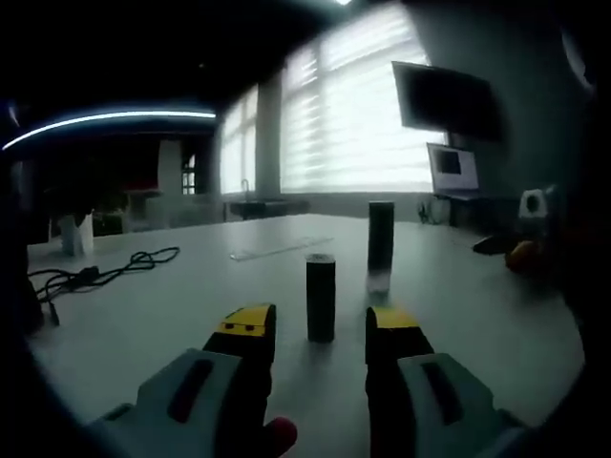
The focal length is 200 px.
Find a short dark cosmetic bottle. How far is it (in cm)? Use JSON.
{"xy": [321, 297], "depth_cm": 15.4}
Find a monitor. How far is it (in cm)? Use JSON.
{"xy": [453, 172], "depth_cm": 78.6}
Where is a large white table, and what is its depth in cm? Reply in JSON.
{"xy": [458, 305], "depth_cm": 18.1}
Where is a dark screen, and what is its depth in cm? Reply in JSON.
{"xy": [447, 99], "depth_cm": 66.1}
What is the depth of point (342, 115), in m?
1.562
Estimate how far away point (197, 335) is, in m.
0.153
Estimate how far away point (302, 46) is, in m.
1.843
